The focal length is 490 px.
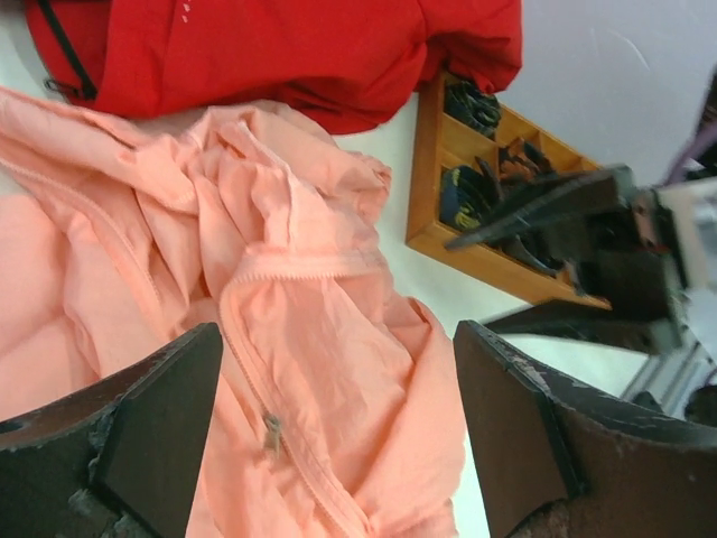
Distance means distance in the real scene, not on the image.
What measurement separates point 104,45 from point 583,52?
651 mm

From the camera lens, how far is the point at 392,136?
0.586 meters

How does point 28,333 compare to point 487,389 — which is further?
point 28,333

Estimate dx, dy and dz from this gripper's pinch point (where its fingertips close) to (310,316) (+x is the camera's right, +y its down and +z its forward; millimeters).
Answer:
(-27, 14, 188)

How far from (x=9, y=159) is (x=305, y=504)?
1.007ft

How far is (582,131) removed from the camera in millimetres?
759

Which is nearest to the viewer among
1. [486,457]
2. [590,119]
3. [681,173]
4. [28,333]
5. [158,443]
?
[158,443]

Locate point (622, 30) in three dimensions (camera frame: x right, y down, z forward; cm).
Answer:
(36.5, -33.1, 67.9)

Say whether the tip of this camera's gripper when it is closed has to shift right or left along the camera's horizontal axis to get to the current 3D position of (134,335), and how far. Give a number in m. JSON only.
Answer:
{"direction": "left", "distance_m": 0.124}

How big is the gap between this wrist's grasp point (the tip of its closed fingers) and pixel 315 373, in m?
0.207

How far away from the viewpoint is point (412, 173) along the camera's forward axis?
22.48 inches

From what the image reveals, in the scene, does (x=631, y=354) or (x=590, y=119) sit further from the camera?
(x=590, y=119)

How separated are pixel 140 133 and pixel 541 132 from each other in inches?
20.76

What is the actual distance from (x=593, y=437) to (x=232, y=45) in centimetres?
39.0

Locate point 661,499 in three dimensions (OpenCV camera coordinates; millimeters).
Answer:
(34, 26, 55)

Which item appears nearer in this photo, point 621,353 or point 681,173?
point 681,173

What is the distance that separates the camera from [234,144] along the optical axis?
35.9 centimetres

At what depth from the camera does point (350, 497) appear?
33.4 cm

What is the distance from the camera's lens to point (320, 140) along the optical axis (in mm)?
438

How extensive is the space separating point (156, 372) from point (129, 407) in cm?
1.7

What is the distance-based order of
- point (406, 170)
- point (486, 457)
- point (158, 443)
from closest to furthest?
1. point (158, 443)
2. point (486, 457)
3. point (406, 170)

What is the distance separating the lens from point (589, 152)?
0.763m

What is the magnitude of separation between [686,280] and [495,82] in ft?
1.394

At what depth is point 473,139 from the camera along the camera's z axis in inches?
23.50

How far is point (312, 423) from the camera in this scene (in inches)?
13.49

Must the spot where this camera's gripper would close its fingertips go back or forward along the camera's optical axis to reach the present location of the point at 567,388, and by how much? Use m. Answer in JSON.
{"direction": "back", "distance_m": 0.056}

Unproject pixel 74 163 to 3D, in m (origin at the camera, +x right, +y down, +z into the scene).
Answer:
(-0.187, -0.070, 0.311)
